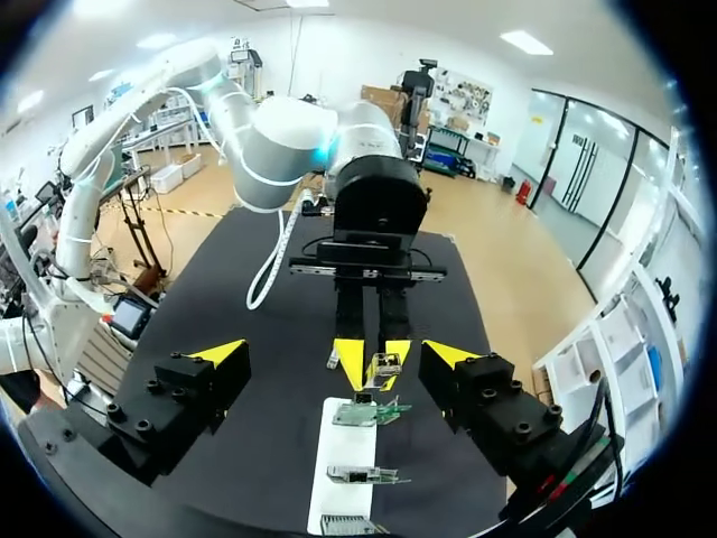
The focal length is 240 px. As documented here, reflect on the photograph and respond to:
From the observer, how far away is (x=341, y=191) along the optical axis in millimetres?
160

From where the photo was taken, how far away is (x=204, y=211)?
193.9 cm

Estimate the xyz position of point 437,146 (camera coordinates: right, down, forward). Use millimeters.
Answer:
(1595, -1943, 3439)

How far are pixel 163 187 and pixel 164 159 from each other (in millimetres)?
1499

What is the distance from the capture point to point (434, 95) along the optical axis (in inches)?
124.06

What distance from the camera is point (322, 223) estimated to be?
636 mm

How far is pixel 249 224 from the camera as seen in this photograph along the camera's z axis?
0.60 meters

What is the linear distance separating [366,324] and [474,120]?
4683 mm

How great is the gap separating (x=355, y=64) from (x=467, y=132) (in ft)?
7.85

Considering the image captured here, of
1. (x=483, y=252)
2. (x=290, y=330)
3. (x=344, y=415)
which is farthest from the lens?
(x=483, y=252)

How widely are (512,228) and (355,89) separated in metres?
3.10

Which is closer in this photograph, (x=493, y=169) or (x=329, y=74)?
(x=329, y=74)

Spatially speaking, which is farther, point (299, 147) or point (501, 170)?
point (501, 170)

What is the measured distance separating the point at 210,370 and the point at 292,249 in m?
0.49

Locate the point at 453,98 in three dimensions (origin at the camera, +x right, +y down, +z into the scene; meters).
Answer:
(1.957, -2.901, 3.131)

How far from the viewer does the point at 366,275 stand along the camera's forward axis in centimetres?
19.3

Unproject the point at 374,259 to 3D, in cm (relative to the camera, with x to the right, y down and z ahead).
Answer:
(2.6, -0.1, 19.5)

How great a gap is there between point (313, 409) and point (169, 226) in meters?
2.17

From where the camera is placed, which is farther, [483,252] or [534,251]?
[534,251]

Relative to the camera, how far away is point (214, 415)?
6.4cm

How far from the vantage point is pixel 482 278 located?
1.70 m

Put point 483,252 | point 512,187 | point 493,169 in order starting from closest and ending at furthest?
1. point 483,252
2. point 512,187
3. point 493,169

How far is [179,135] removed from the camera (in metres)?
3.30
